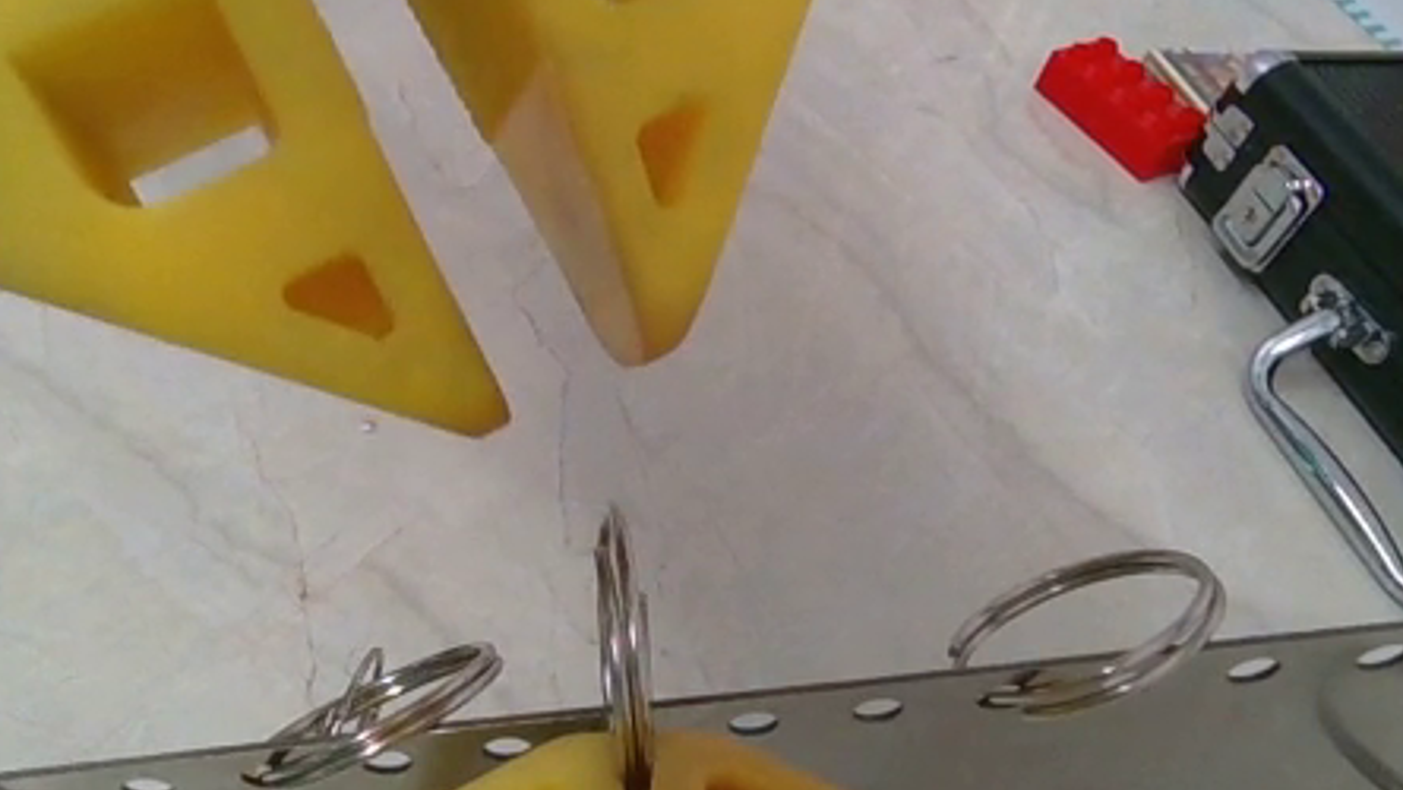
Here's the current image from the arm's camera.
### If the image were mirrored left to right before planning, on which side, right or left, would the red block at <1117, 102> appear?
Left

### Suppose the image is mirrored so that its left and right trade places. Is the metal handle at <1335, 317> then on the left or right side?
Left

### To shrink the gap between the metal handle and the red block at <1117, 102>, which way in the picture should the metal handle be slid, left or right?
Left

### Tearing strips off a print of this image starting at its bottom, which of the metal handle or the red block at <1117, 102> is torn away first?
The metal handle

